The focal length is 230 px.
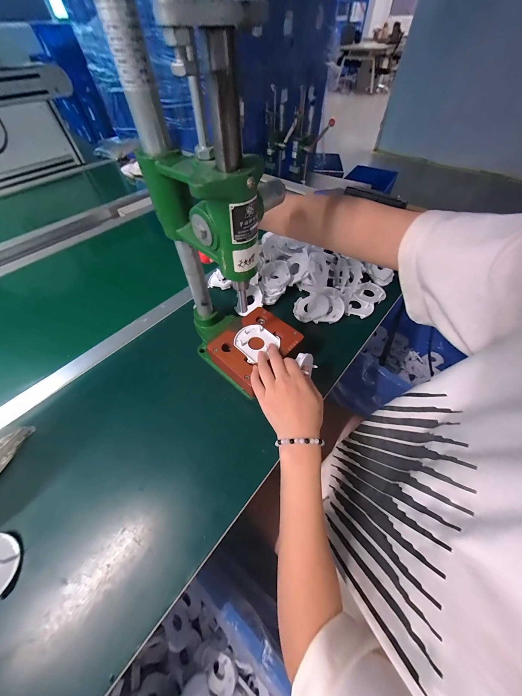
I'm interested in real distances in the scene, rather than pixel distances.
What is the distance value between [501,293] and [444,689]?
0.887ft

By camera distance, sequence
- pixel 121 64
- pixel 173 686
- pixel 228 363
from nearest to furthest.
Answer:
1. pixel 121 64
2. pixel 228 363
3. pixel 173 686

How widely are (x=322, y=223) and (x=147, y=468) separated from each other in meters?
0.448

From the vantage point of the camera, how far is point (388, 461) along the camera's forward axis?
31.4cm

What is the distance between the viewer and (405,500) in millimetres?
218

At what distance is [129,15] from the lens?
161 millimetres

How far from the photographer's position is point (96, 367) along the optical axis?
416 millimetres

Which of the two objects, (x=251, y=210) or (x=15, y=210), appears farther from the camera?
(x=15, y=210)

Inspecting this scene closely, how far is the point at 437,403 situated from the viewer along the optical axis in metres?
0.256

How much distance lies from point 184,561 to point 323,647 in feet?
0.520

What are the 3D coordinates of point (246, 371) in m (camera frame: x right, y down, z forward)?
(-0.021, 0.033, 0.324)

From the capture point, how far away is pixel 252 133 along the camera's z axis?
1.267 meters

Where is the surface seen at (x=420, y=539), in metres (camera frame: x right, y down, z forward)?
(0.130, 0.156, 0.185)

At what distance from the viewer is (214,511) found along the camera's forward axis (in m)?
0.337

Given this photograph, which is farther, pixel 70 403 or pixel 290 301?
pixel 290 301

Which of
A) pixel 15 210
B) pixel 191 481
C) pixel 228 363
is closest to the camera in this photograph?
pixel 228 363

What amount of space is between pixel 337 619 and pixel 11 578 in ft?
1.156

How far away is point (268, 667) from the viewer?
12.47 inches

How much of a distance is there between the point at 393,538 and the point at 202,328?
0.382 metres

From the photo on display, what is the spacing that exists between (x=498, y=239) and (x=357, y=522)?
13.98 inches

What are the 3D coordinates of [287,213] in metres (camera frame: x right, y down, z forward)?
(0.037, -0.190, 0.321)

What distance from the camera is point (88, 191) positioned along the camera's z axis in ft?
3.738

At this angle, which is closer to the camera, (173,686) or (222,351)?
(222,351)
